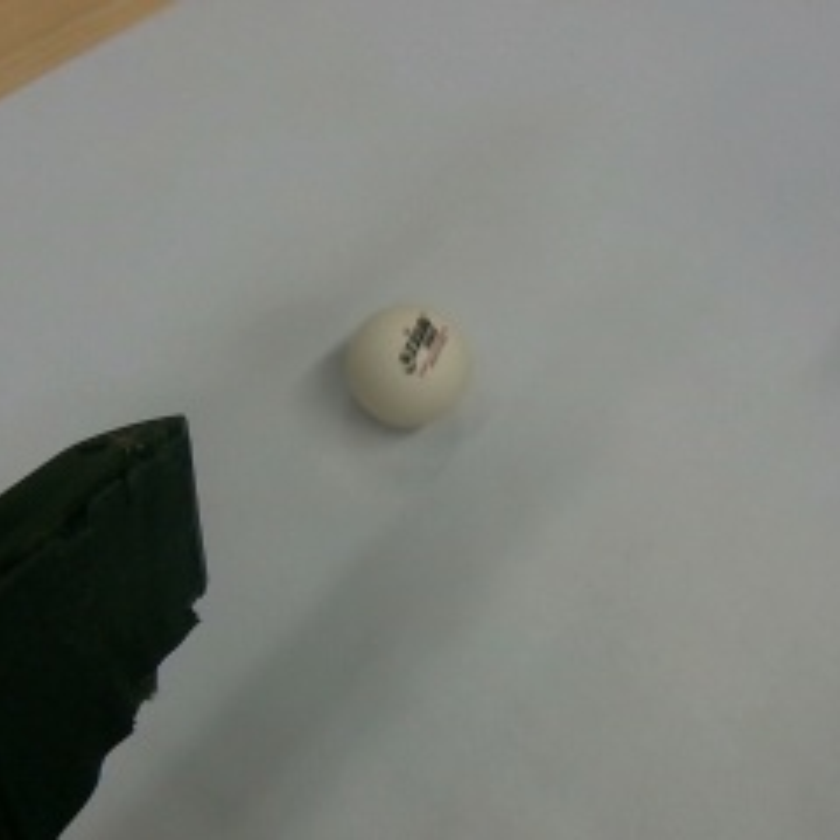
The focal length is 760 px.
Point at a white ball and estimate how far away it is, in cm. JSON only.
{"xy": [407, 362], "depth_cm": 23.0}
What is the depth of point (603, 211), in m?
0.316
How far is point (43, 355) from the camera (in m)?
0.247
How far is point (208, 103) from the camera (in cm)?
29.8
